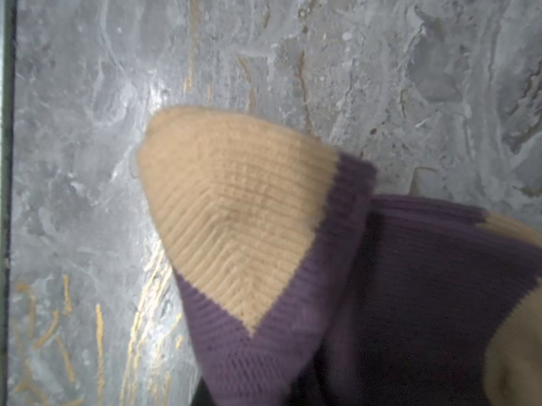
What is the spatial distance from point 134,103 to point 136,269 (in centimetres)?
6.2

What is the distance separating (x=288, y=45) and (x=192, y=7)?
0.138ft

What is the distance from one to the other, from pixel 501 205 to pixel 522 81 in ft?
0.15

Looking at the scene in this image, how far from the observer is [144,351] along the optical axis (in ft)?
0.35

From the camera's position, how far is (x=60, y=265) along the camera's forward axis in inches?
4.24

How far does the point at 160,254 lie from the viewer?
0.359 feet

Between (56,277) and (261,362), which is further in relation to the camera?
(56,277)

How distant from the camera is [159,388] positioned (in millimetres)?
107

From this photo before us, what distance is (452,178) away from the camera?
0.377 feet

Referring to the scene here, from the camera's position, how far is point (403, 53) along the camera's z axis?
11.7 centimetres

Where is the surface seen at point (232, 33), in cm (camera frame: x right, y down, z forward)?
(-1.6, -6.4, 11.5)

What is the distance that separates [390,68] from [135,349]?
142mm

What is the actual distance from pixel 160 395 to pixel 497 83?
170 millimetres

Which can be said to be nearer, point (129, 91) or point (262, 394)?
point (262, 394)

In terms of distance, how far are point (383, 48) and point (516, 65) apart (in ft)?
0.16

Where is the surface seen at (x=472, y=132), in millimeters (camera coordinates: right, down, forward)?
(75, -25, 116)

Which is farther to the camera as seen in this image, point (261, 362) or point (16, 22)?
point (16, 22)

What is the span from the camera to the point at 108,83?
11.2cm

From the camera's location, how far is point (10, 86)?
0.366 feet

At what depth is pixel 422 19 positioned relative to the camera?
0.387 feet

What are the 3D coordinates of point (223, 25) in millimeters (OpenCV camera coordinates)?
(-20, -67, 115)
